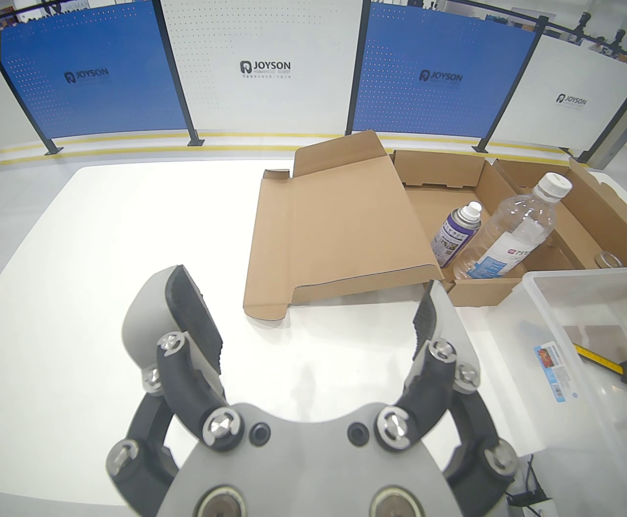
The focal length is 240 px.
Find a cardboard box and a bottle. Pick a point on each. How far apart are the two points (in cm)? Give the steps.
Cardboard box: at (336, 228), depth ~ 38.3 cm
Bottle: at (521, 223), depth ~ 27.2 cm
Gap across the image ~ 21.3 cm
Depth gap = 38.3 - 27.2 = 11.1 cm
Distance = sqrt(gap across the image**2 + depth gap**2) = sqrt(21.3**2 + 11.1**2) = 24.0 cm
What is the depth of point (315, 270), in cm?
34.7
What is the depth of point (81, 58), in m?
1.586
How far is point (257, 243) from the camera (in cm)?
39.5
